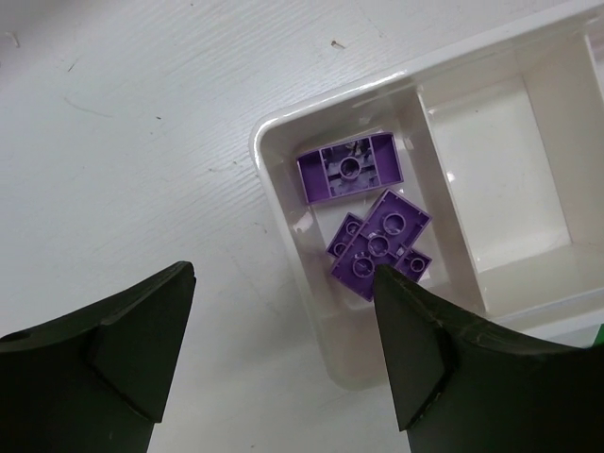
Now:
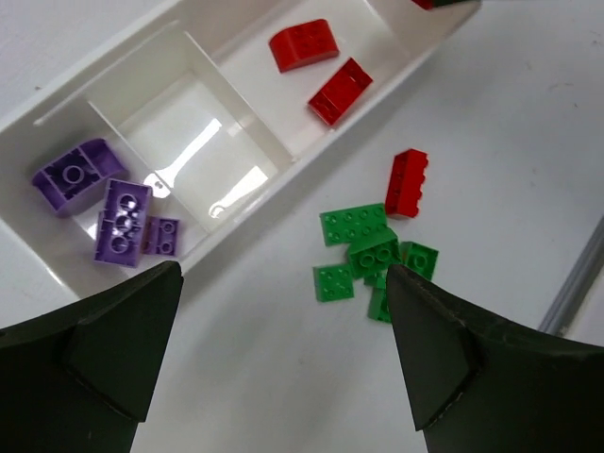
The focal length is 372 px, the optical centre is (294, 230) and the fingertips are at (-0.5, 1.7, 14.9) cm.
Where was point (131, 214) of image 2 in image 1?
[392, 239]
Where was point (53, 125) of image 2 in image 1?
[362, 109]
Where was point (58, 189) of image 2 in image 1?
[327, 177]
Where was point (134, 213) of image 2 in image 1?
[395, 239]
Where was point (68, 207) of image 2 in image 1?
[328, 201]
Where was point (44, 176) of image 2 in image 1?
[319, 159]
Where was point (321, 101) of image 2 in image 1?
out of view
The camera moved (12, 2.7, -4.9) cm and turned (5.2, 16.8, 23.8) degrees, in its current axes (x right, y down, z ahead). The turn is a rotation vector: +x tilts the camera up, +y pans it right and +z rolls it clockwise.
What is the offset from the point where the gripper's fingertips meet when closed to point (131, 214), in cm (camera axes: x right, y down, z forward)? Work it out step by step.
Match in image 1: (392, 239)
Lens distortion: small
With the camera's turn undone = (392, 239) rotated by (-5.2, -16.8, -23.8) degrees = (286, 254)
Parallax in x = 286 - 131 = 155 px
Pixels from centre = 286 - 294 = -8 px
Depth = (focal length · move right - pixels from centre · move ahead) / parallax = (372 · 12 - (-8) · (-4.9)) / 155 = (4464 - 39.2) / 155 = 4424.8 / 155 = 28.5 cm
Right of the camera = (x - centre x) · depth / focal length = (131 - 294) · 28.5 / 372 = -12.5 cm
Down from the camera = (y - centre y) · depth / focal length = (214 - 230) · 28.5 / 372 = -1.2 cm
From the fingertips = (right, down, depth) - fingertips = (-12.5, -1.2, 28.5) - (-0.5, 1.7, 14.9) = (-12.0, -2.9, 13.6) cm
Is that point where the fingertips would close? no
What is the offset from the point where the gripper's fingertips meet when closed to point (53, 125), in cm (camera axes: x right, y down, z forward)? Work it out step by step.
Match in image 1: (362, 109)
Lens distortion: small
With the camera's turn undone = (362, 109) rotated by (-5.2, -16.8, -23.8) degrees = (208, 149)
Parallax in x = 208 - 53 = 155 px
Pixels from centre = 208 - 294 = -86 px
Depth = (focal length · move right - pixels from centre · move ahead) / parallax = (372 · 12 - (-86) · (-4.9)) / 155 = (4464 - 421.4) / 155 = 4042.6 / 155 = 26.1 cm
Right of the camera ≈ -17.2 cm
Down from the camera ≈ -7.4 cm
From the fingertips = (right, down, depth) - fingertips = (-17.2, -7.4, 26.1) - (-0.5, 1.7, 14.9) = (-16.7, -9.1, 11.2) cm
Is that point where the fingertips would close? no
